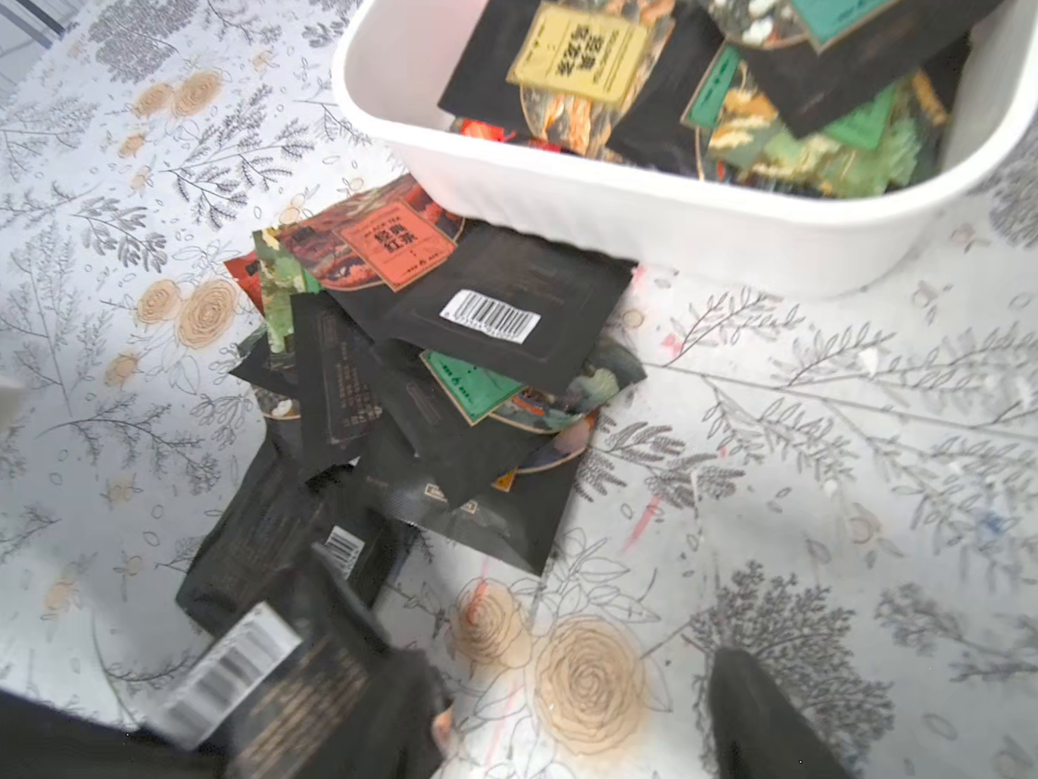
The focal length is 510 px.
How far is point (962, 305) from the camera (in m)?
0.18
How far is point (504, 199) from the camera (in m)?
0.21
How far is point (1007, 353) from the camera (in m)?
0.17
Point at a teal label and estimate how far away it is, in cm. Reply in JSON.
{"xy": [705, 107], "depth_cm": 18.8}
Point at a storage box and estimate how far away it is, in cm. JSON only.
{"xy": [800, 246], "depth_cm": 15.4}
